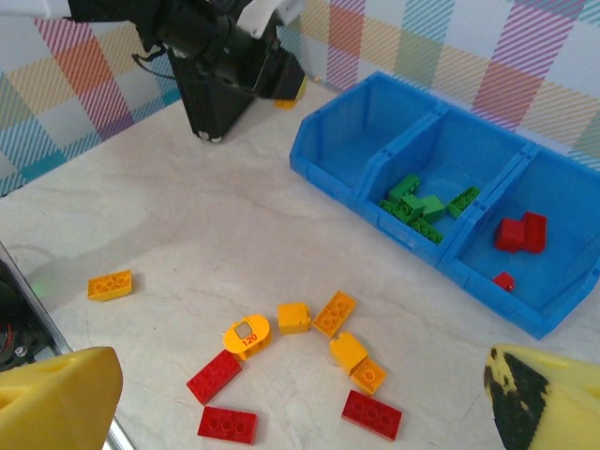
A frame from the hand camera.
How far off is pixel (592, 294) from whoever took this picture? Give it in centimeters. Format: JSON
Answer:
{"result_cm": 52.6}
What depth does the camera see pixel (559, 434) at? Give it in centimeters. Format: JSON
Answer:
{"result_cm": 6.8}
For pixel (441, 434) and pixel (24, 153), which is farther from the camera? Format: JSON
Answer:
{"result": "pixel (24, 153)"}
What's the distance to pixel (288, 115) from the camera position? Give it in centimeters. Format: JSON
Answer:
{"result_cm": 80.4}
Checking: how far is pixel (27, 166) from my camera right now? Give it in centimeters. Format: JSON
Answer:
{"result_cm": 76.1}
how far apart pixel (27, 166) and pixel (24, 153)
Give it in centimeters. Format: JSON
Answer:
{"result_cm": 3.1}
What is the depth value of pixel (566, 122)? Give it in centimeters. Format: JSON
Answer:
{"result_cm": 58.2}
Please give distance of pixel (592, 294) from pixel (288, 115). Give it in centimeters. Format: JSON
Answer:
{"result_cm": 62.4}
